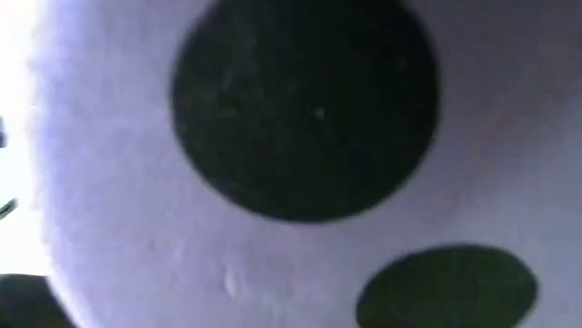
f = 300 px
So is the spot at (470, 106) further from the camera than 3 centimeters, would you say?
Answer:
yes
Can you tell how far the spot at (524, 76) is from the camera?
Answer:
The spot at (524, 76) sits 4.0 centimeters from the camera.
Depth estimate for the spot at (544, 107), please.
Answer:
The spot at (544, 107) lies at roughly 4.0 centimeters from the camera.
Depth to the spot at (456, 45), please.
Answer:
In this image, the depth of the spot at (456, 45) is roughly 4.1 centimeters.
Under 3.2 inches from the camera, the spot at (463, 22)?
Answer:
yes
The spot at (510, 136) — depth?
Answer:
Looking through the camera, the spot at (510, 136) is about 4.1 centimeters away.
